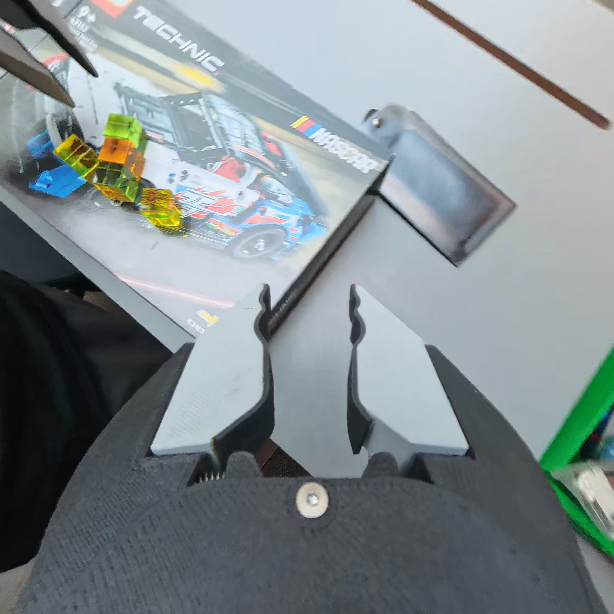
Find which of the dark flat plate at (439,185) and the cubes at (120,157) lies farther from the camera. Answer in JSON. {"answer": "dark flat plate"}
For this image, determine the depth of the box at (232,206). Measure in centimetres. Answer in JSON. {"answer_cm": 27}
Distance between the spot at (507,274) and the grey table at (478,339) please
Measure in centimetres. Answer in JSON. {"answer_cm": 9}
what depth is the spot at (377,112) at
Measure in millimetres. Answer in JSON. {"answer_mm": 346}
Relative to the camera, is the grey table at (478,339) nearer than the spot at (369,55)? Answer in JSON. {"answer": true}
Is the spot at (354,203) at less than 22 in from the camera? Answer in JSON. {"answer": true}
